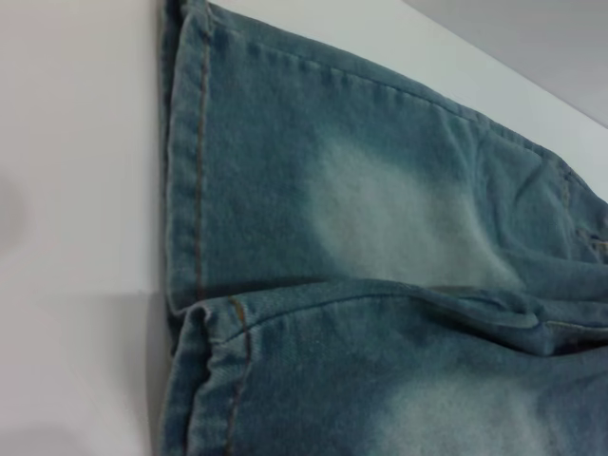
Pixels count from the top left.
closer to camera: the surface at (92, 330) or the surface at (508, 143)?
The surface at (92, 330), I think.
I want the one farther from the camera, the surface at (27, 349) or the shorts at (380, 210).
The shorts at (380, 210) is the more distant one.
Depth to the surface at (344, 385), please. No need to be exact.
Close to 0.22 m.
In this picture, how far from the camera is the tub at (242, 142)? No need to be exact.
This photo doesn't show any tub.
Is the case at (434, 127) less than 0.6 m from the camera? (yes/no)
I can't find the case in this picture.
